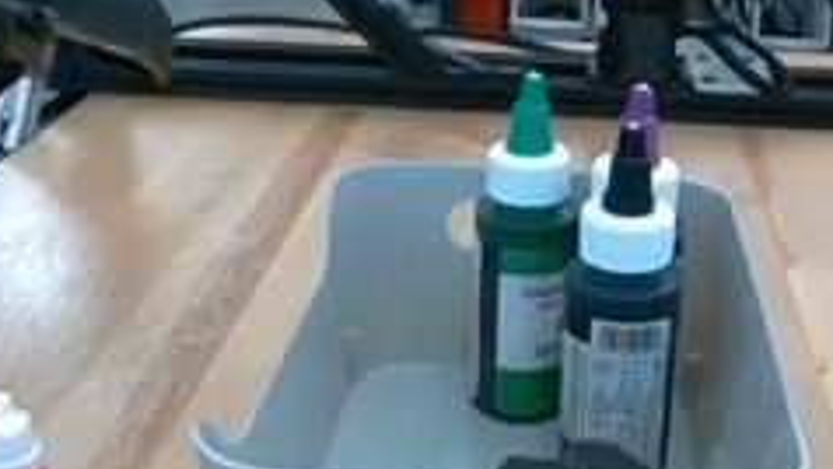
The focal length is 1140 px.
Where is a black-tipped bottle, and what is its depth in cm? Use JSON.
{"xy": [628, 281], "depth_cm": 32.4}
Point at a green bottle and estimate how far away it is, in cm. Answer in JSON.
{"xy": [526, 211], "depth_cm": 36.4}
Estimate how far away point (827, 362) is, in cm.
44.9
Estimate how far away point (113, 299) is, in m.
0.489
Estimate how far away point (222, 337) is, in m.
0.459
